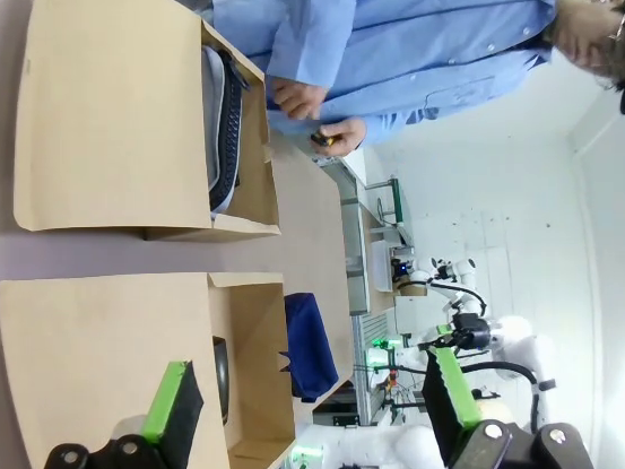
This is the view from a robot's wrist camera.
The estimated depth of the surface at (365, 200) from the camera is two hundred twenty-one centimetres.
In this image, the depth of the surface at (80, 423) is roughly twenty-three centimetres.
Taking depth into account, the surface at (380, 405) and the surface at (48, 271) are two hundred forty-six centimetres apart.
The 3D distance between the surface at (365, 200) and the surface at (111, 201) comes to one hundred ninety-seven centimetres.
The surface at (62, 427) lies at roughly twenty-two centimetres from the camera.
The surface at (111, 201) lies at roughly twenty-nine centimetres from the camera.
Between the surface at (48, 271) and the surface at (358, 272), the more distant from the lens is the surface at (358, 272).
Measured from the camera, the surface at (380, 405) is two hundred forty-one centimetres away.
